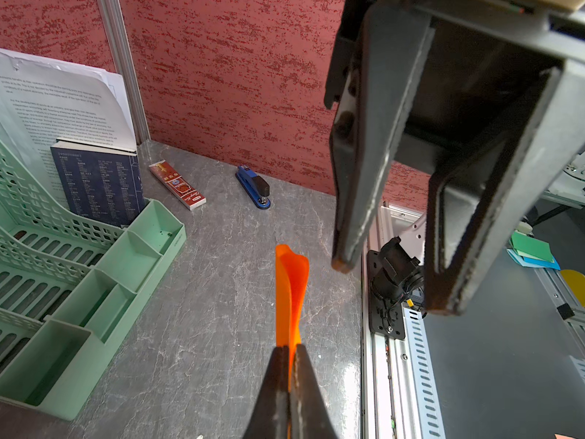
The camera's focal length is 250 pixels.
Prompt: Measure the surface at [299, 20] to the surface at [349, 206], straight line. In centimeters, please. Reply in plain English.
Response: Somewhere around 61.0 cm.

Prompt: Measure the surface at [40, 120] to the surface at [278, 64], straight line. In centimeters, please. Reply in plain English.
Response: Somewhere around 48.0 cm.

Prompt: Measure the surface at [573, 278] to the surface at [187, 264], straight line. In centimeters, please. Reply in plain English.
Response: Somewhere around 168.5 cm.

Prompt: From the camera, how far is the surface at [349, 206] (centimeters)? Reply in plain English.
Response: The surface at [349, 206] sits about 8.1 cm away.

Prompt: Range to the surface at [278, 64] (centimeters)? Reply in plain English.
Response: About 60.1 cm from the camera.

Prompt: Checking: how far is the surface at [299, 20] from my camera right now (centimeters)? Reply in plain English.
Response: I'd say 53.8 cm.

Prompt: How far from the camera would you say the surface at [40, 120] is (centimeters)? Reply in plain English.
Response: Roughly 41.0 cm from the viewpoint.

